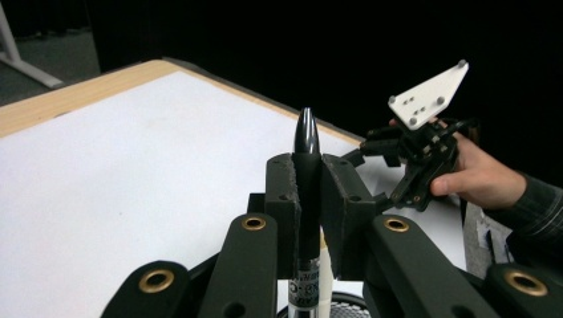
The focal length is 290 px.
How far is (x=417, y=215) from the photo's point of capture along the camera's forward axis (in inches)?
13.91

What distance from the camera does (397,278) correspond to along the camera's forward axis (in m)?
0.058

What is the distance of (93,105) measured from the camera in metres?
0.391

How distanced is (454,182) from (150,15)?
1330mm

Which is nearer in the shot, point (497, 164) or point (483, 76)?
point (497, 164)

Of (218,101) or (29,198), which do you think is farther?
(218,101)

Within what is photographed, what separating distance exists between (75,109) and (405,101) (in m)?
0.436

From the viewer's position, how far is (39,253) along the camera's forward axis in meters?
0.226

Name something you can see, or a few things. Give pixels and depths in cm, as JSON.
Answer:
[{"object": "black pen", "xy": [306, 174], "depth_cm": 10.2}]

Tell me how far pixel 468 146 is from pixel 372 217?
0.307 meters

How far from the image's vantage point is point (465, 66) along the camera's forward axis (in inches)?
11.10

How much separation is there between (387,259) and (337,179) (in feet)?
0.096

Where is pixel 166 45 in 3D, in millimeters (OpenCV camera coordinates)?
(-485, -482, 1222)

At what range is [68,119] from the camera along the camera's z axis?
0.358m

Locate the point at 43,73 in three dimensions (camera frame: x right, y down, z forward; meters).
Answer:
(-1.278, -0.459, 1.537)

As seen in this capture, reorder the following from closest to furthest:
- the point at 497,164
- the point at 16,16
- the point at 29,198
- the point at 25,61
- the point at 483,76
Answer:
the point at 29,198
the point at 497,164
the point at 483,76
the point at 25,61
the point at 16,16

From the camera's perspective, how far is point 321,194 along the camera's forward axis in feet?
0.326

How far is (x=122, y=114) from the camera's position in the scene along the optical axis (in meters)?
0.389
